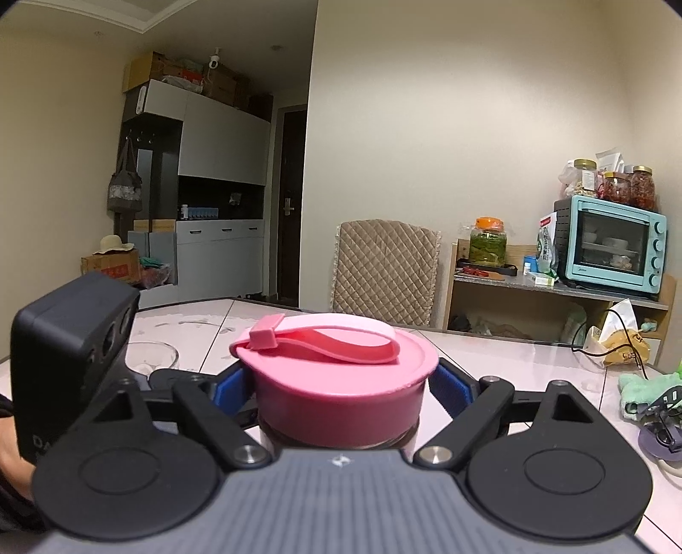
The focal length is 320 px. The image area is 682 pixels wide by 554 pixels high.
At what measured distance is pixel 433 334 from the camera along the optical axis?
0.588 metres

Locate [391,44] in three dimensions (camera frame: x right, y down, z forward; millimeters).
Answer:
(236, -1183, 1201)

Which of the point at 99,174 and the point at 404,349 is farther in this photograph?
the point at 99,174

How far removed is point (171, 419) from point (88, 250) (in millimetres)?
2456

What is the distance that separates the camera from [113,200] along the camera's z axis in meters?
1.834

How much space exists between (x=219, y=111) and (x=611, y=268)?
2.934 meters

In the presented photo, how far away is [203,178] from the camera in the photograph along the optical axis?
2.392 meters

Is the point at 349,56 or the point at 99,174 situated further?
the point at 99,174

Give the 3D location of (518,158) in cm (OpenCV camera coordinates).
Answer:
(73.1, -53.5, 109.7)

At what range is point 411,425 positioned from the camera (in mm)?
121

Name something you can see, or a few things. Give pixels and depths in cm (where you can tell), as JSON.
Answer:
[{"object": "teal oven", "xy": [614, 247], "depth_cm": 81.5}, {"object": "clear glass bowl", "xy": [148, 357]}, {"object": "green cloth", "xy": [640, 392]}, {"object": "padded chair", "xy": [383, 264], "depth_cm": 125.1}, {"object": "pink cap", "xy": [341, 383], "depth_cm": 10.9}]

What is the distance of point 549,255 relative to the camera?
94.6cm

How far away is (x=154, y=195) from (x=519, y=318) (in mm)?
2632

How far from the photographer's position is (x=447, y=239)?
1.264 meters

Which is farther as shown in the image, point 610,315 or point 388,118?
point 388,118

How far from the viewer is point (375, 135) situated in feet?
4.348

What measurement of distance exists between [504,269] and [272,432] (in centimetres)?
110.3

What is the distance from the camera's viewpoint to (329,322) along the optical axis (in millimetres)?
146
